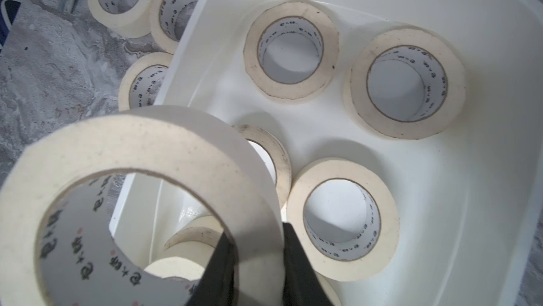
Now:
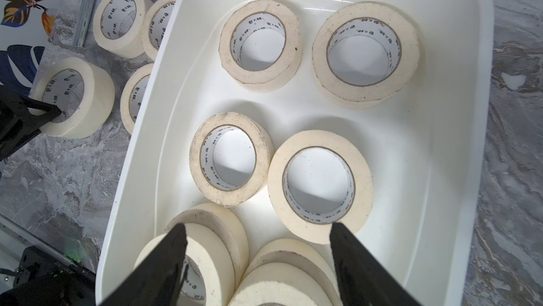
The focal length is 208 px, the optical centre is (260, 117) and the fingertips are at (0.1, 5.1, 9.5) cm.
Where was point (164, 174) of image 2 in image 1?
[166, 187]
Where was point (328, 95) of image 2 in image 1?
[360, 123]
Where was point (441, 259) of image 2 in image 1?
out of view
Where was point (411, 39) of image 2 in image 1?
[459, 80]
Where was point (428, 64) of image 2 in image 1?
[472, 110]
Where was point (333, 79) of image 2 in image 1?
[371, 109]
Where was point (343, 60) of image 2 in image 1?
[377, 86]
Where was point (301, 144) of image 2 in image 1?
[328, 174]
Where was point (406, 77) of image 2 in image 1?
[448, 120]
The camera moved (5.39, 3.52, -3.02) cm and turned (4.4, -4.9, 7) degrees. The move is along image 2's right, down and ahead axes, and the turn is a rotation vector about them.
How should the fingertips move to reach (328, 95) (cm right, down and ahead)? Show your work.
In image 1: (360, 123)
Lens distortion: small
Without the rotation = (360, 123) rotated by (-4.4, 4.9, -7) degrees = (384, 126)
Parallax in x = 384 − 328 = 56 px
Pixels from centre = 384 − 260 = 124 px
Depth = (focal length × move right − pixels from centre × move ahead) / parallax = (208 × 5.39 − 124 × (-3.02)) / 56 = (1121.12 − (-374.48)) / 56 = 1495.6 / 56 = 26.7 cm
Right of the camera = (x − centre x) × depth / focal length = (328 − 260) × 26.7 / 208 = 8.7 cm
Down from the camera = (y − centre y) × depth / focal length = (95 − 117) × 26.7 / 208 = -2.8 cm
From the fingertips = (right, down, depth) − fingertips = (8.7, -2.8, 26.7) − (0.1, 5.1, 9.5) = (8.6, -7.9, 17.2) cm
If I closed now, would that point be between the fingertips? no
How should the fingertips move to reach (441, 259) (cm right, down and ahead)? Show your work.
In image 1: out of view, so can't triangulate
Estimated depth ≈ 16.8 cm
Right of the camera ≈ 14.7 cm
Down from the camera ≈ 10.7 cm
From the fingertips = (right, down, depth) − fingertips = (14.7, 10.7, 16.8) − (0.1, 5.1, 9.5) = (14.6, 5.6, 7.3) cm
If I closed now, would that point be between the fingertips? no
